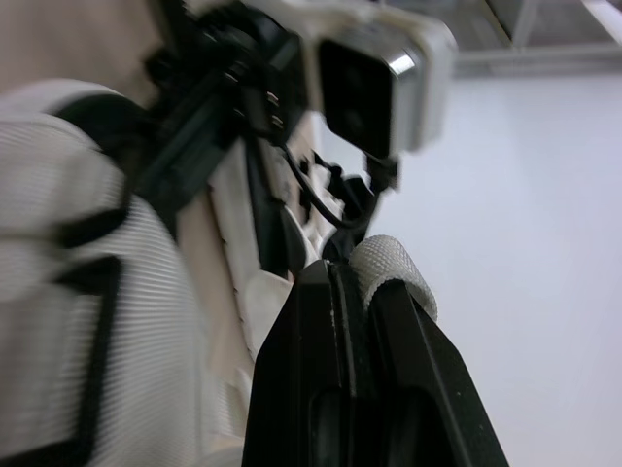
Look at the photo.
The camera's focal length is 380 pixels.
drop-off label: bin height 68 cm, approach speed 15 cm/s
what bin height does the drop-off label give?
68 cm
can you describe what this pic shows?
A close-up, tilted view of black gripper fingers at a piece of white textured material, with blurry white and black equipment on the left and a plain pale surface on the right.
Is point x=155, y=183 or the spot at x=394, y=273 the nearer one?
the spot at x=394, y=273
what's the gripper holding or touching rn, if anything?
a piece of white textured material
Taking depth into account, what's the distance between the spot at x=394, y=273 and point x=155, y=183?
69 millimetres
